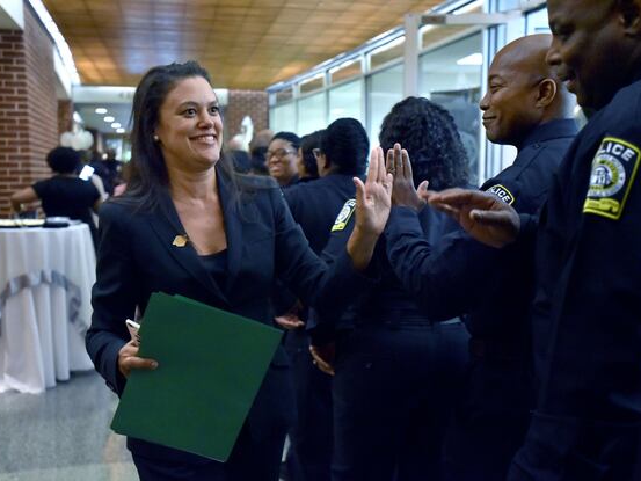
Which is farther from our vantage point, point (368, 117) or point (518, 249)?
point (368, 117)

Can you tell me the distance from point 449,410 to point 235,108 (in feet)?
54.6

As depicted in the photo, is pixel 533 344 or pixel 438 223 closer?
pixel 533 344

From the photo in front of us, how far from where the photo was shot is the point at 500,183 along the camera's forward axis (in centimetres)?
159

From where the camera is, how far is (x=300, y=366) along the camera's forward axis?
298 cm

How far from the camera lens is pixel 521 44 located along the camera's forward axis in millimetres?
1716

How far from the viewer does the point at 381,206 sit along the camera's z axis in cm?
179

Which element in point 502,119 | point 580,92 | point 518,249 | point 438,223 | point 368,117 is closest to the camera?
point 580,92

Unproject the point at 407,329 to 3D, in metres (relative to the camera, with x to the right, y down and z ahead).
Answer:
(0.27, 0.28, 2.13)

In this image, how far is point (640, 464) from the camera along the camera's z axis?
0.75m

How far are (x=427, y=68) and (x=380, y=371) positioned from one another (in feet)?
18.0

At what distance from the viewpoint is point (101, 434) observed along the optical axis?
3998mm

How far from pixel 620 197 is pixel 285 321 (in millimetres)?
2196

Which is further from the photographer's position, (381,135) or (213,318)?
(381,135)

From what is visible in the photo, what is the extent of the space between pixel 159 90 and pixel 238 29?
8646 mm

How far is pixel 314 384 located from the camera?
2.94 m

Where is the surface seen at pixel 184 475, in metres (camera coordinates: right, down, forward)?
(-0.33, 0.58, 1.68)

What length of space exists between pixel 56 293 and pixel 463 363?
3657mm

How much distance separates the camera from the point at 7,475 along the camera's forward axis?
341cm

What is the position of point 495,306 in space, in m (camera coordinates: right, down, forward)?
(0.41, 0.16, 1.60)

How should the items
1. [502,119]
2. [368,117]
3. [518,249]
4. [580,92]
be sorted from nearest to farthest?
1. [580,92]
2. [518,249]
3. [502,119]
4. [368,117]

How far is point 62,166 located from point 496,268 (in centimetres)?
484

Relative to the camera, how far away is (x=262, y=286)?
180 centimetres
